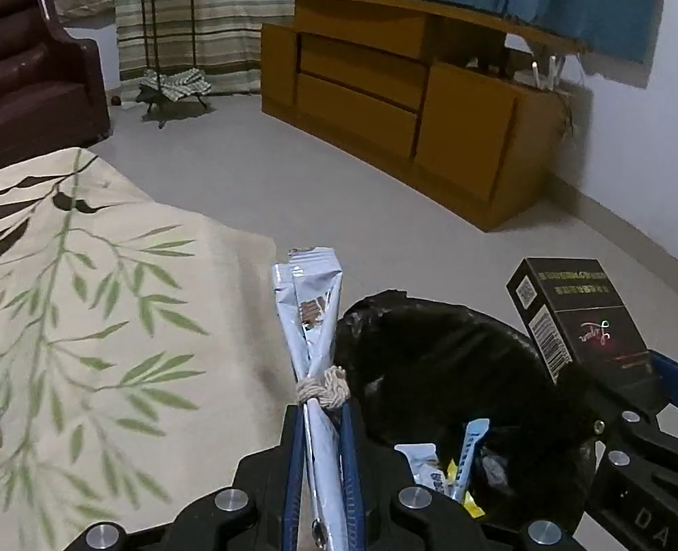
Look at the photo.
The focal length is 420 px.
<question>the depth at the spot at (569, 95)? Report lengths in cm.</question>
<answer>121</answer>
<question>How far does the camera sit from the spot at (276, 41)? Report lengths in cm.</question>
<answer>171</answer>
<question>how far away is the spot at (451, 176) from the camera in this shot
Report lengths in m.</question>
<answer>1.36</answer>
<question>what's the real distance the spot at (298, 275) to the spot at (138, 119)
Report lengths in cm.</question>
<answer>234</answer>
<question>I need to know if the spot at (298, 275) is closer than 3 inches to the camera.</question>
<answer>no</answer>
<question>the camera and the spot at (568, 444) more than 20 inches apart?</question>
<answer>no</answer>
